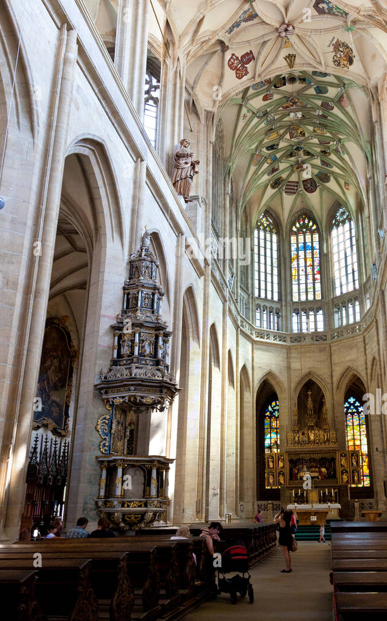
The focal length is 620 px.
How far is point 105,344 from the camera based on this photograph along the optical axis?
12.0 m

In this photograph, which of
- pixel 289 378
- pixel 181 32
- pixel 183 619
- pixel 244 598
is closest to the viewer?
pixel 183 619

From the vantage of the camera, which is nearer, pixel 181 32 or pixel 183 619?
pixel 183 619

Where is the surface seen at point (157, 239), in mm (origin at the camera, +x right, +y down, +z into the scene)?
(-909, -1800, 15654)

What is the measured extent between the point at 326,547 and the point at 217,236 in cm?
1242

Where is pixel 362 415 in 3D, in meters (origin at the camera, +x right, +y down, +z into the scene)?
(8.40, 5.24, 31.03)

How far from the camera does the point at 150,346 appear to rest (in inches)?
474

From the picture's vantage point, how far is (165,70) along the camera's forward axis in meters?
18.4

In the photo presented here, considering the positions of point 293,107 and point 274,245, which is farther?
point 274,245

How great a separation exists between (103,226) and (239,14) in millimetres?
11758

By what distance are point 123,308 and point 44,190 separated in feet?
12.9

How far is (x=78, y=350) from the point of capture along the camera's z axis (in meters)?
22.0

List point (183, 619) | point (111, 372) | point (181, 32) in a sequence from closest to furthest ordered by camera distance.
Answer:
point (183, 619)
point (111, 372)
point (181, 32)

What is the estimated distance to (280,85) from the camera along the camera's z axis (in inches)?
982

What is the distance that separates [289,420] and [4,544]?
84.4ft

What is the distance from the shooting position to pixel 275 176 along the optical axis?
32.7 metres

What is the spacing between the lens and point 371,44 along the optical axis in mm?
21263

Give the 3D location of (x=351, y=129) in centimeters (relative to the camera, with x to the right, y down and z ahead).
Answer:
(675, -771, 2595)

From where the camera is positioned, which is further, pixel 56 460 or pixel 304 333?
pixel 304 333

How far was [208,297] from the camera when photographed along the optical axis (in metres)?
21.6

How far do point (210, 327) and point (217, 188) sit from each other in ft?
20.6

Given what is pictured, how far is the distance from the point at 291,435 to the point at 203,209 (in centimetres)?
1375

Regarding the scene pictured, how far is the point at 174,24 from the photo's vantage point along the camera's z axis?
18856mm
